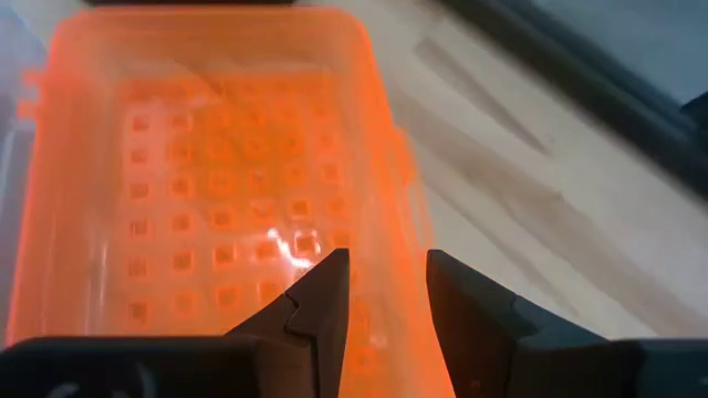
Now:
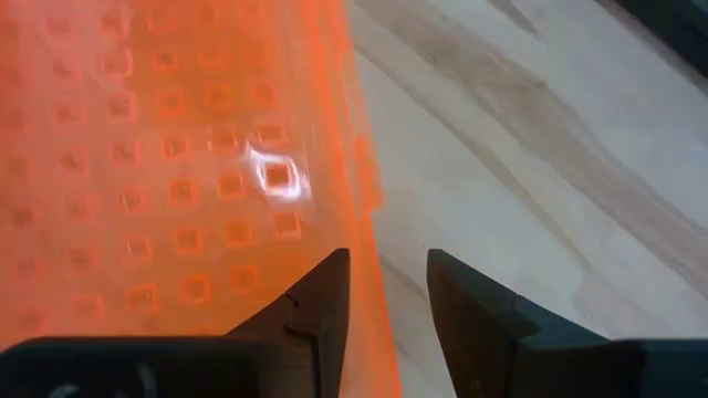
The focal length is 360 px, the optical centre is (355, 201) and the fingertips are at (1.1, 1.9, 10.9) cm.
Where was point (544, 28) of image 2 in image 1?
[555, 151]
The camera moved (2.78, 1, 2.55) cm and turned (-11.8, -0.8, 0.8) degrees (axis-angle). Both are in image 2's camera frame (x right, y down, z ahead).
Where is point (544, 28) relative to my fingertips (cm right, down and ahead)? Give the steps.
In image 1: (555, 151)
Lens distortion: small
Without the rotation = (555, 151) rotated by (11.8, 0.8, -0.8) degrees = (571, 68)
Shift in y = 68 - 28 = 40 px
Pixels from centre = 68 - 201 = -133 px
Depth = (focal length * move down - pixels from centre * move ahead) / shift = (360 * 1 - (-133) * 2.55) / 40 = (360 - (-339.15)) / 40 = 699.15 / 40 = 17.5 cm
Right of the camera = (x - centre x) * depth / focal length = (544 - 355) * 17.5 / 360 = 9.2 cm
Down from the camera = (y - centre y) * depth / focal length = (28 - 201) * 17.5 / 360 = -8.4 cm
Offset = (right, down, depth) - fingertips = (9.2, -8.4, 17.5) - (1.1, 1.9, 10.9) = (8.1, -10.3, 6.6) cm
Is that point where the fingertips would close? no
